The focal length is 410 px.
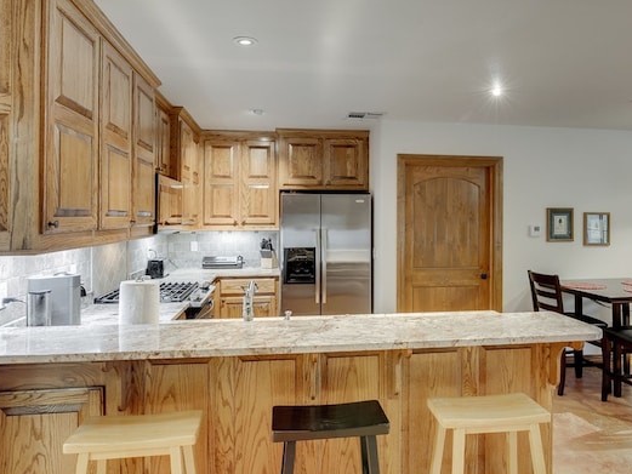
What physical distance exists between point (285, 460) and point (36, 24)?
1767 mm

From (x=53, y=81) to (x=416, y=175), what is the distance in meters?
3.21

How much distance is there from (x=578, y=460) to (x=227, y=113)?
368 cm

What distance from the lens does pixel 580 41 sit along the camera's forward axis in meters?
2.27

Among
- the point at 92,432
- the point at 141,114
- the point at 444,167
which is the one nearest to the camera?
the point at 92,432

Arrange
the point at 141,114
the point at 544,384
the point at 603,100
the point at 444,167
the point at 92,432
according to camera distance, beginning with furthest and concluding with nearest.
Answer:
the point at 444,167, the point at 603,100, the point at 141,114, the point at 544,384, the point at 92,432

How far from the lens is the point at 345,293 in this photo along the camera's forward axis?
13.4 ft

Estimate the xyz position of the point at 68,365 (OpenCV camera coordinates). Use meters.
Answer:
(-0.96, 0.50, 1.60)

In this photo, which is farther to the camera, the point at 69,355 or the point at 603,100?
the point at 603,100

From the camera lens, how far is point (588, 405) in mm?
3270

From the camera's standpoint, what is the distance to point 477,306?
13.7 ft

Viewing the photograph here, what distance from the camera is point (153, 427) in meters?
1.42

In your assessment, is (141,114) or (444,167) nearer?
(141,114)

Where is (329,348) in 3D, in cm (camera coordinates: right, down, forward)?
(5, 41, 151)

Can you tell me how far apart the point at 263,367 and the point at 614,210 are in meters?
4.30

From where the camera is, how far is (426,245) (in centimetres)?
409

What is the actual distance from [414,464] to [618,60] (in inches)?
102

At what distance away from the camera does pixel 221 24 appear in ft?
6.79

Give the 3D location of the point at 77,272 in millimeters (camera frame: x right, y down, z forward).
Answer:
(-1489, 219, 2576)

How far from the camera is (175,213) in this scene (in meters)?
3.48

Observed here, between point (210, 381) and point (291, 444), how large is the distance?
0.45 m

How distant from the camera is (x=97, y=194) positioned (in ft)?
6.50

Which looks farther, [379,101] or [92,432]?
[379,101]
